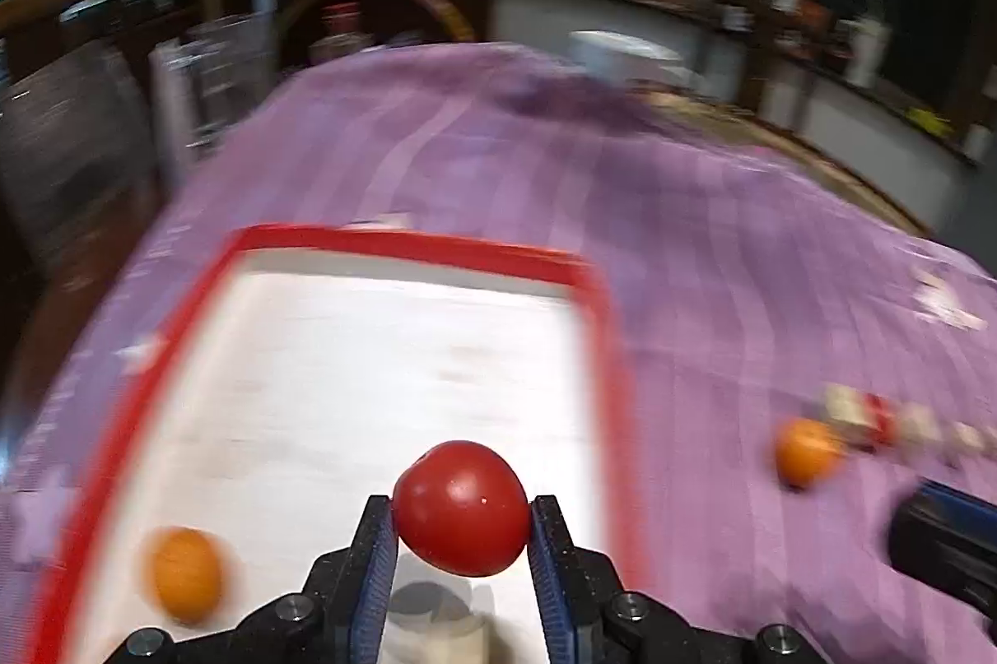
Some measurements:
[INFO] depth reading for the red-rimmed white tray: 24.4 centimeters
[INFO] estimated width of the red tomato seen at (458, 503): 3.3 centimeters
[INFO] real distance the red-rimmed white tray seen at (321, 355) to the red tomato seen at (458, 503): 15.8 centimeters
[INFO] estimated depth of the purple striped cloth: 31.1 centimeters
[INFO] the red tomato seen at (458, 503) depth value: 10.7 centimeters
